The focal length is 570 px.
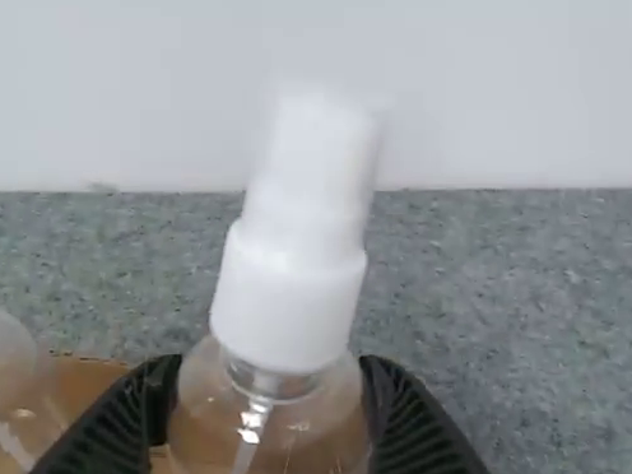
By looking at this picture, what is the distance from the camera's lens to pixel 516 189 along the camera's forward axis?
34.0 centimetres

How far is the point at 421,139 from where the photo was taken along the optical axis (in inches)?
12.56

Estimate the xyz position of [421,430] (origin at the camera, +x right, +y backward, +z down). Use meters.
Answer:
(0.018, -0.098, 0.033)

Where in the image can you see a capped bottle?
[280, 329]

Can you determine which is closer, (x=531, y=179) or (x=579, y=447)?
(x=579, y=447)

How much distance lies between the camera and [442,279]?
290 millimetres

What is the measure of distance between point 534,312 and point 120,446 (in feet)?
0.747

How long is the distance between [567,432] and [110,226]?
0.776 feet

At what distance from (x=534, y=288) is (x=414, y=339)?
70mm

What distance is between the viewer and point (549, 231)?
1.043 ft

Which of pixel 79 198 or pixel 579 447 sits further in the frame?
pixel 79 198

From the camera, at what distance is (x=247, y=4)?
0.263 metres

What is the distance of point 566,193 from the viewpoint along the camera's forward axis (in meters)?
0.343

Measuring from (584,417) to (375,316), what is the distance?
9.5cm

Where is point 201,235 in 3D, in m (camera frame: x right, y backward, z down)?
(-0.061, -0.306, -0.001)

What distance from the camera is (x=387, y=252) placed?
301 mm

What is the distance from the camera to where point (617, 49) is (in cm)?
29.0
